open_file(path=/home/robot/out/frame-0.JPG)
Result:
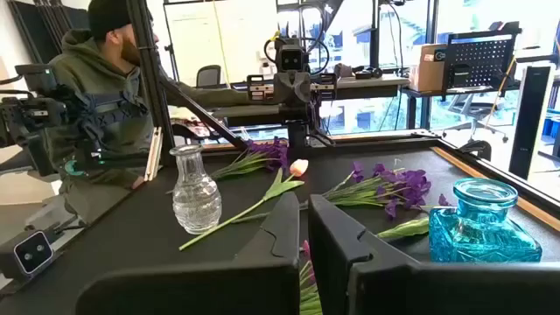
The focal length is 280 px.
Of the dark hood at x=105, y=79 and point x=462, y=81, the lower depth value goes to the dark hood at x=105, y=79.
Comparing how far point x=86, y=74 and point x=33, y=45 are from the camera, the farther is point x=33, y=45.
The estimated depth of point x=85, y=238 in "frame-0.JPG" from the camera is 45.5 centimetres.
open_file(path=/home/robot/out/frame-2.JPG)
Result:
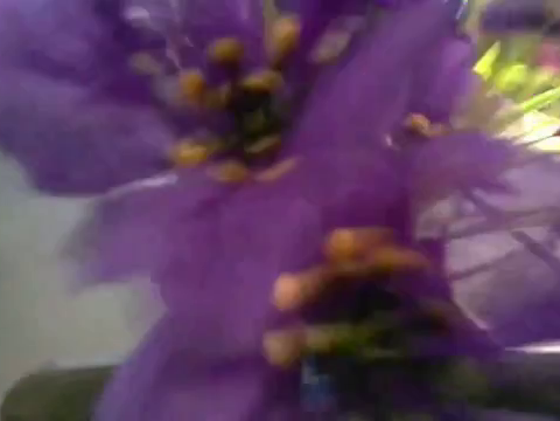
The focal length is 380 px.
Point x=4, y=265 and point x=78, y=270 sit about 6.4 centimetres from each other.
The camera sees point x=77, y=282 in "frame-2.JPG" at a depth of 34.2 centimetres.
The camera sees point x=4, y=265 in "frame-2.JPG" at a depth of 34.3 centimetres.
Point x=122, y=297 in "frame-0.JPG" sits 3.5 centimetres from the camera.
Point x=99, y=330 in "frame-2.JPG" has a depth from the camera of 31.8 centimetres.
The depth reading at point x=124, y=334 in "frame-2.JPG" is 31.9 centimetres.
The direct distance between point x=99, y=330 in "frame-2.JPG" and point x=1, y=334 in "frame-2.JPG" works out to 7.3 centimetres.
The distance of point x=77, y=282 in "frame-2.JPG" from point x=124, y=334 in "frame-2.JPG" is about 6.8 centimetres.
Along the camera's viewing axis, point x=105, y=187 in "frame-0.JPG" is 69.4 centimetres out.
